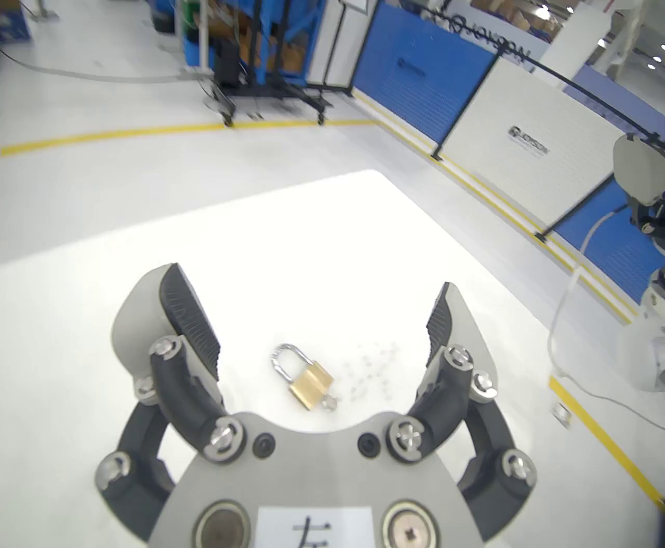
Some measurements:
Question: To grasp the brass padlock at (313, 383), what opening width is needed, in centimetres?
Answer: Around 4.4 cm.

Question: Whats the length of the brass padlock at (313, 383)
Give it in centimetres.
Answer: Around 9.8 cm.

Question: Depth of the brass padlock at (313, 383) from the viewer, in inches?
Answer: Around 11.2 in.

